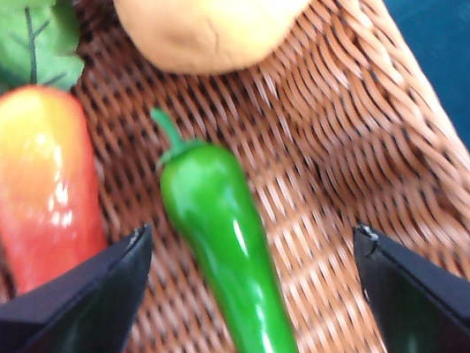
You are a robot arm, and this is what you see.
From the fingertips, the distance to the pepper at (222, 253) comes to 2.1 cm.
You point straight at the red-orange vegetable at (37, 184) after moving 7.5 cm to the left and 1.4 cm up.
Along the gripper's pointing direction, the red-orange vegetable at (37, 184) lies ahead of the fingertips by 1.3 cm.
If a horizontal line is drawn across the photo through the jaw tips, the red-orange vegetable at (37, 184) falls above it.
